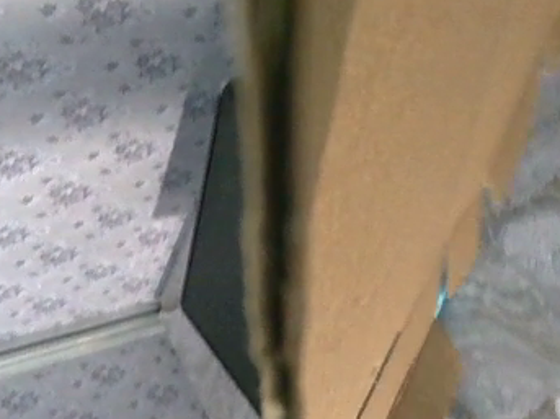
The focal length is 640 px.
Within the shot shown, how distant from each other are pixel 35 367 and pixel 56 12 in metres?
0.564

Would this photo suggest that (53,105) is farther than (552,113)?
Yes

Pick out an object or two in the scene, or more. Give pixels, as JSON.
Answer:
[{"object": "cardboard", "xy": [397, 145]}]

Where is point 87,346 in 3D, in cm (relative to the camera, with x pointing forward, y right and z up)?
(94.1, -29.0, -20.7)

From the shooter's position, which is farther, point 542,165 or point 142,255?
point 142,255

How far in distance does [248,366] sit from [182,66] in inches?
12.16

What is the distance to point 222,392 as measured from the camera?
84.4 centimetres

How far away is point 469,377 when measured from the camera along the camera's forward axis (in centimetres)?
49.7

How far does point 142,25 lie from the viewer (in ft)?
1.899

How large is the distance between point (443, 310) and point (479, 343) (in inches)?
1.55

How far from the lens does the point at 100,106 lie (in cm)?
62.8

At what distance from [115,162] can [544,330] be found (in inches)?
18.44

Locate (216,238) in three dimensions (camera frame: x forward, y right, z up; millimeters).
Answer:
(651, -65, -31)

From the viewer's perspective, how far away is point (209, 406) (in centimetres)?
88.0

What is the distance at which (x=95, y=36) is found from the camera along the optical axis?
563 millimetres

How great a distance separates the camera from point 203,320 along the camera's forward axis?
706 mm

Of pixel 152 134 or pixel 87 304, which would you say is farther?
pixel 87 304

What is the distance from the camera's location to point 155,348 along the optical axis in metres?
0.988
